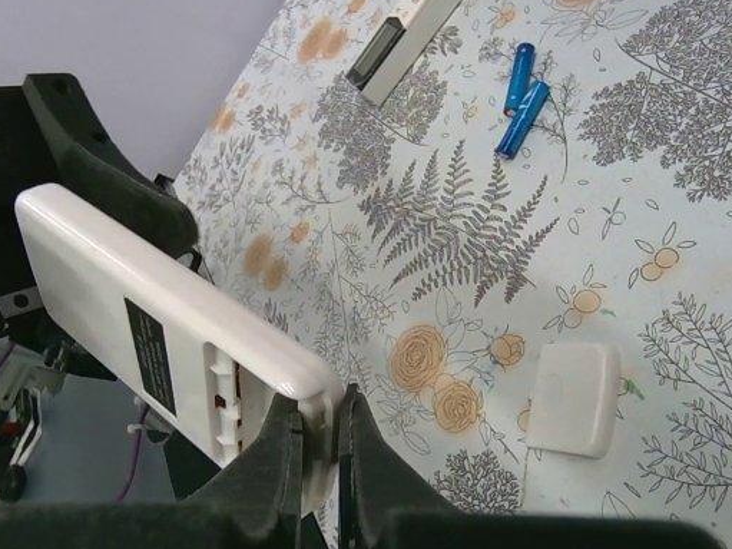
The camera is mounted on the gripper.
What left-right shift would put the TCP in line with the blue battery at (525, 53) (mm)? 112 mm to the right
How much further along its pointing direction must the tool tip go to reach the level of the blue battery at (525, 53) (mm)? about 246 mm
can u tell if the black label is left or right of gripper left
